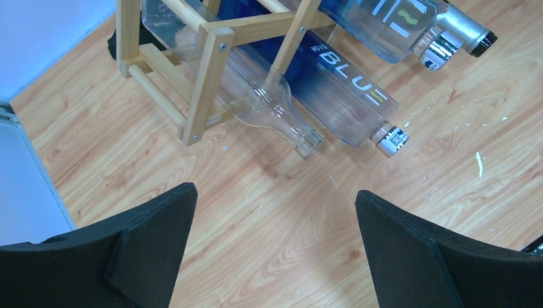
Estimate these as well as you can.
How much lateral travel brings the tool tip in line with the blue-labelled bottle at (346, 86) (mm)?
77 mm right.

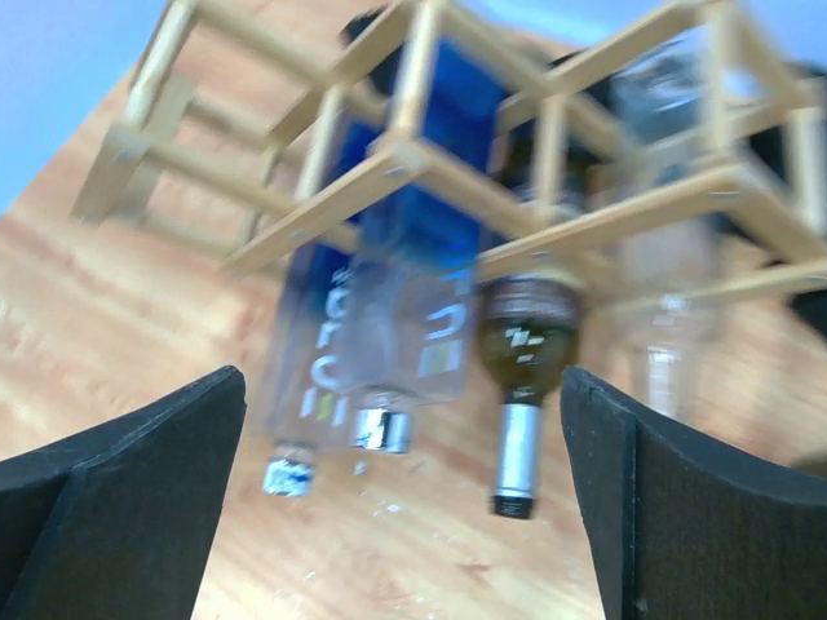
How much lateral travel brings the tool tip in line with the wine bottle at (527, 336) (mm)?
73 mm right.

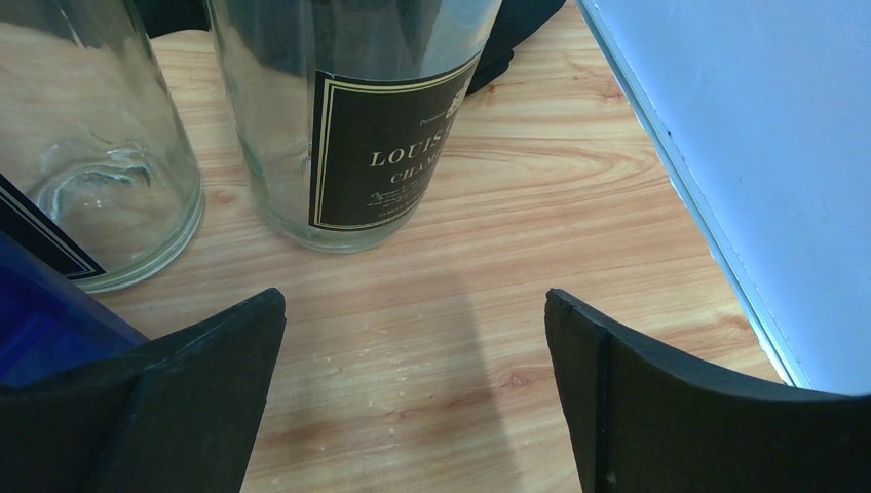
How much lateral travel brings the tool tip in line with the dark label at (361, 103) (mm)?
13 mm left.

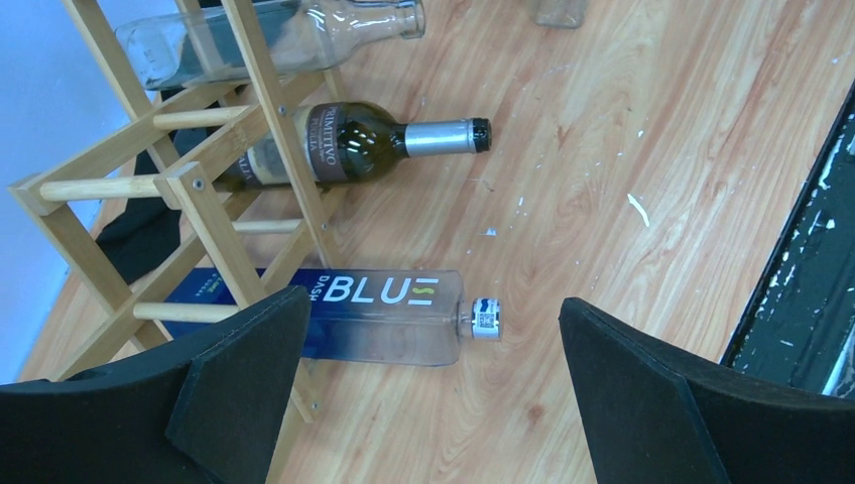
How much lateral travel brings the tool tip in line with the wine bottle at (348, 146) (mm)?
75 mm left.

